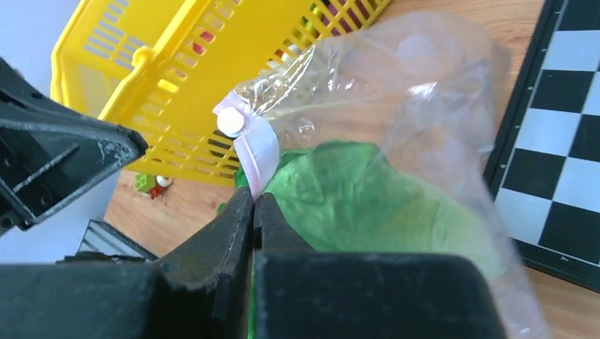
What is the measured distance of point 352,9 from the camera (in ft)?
1.48

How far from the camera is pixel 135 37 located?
1.933 ft

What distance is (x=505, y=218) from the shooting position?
1.027 ft

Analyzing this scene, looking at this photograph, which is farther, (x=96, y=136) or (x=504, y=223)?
(x=504, y=223)

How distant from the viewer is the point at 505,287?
301 mm

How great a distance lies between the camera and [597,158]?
28.8 centimetres

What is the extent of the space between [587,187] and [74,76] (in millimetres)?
602

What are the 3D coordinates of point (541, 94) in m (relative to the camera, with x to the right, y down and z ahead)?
(0.199, -0.062, 0.321)

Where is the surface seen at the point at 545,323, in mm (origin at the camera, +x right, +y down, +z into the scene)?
(187, 118, 307)

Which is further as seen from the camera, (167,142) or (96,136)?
(167,142)

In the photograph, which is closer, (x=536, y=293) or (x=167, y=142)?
(x=536, y=293)

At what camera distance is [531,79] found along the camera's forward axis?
33.0 cm

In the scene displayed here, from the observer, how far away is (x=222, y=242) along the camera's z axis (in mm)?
90

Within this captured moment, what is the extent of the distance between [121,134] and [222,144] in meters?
0.28

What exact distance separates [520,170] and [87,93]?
52.7 cm

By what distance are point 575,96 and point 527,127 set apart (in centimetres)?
3.9

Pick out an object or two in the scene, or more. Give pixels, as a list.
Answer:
- lettuce [367, 206]

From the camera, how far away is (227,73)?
40.5 centimetres
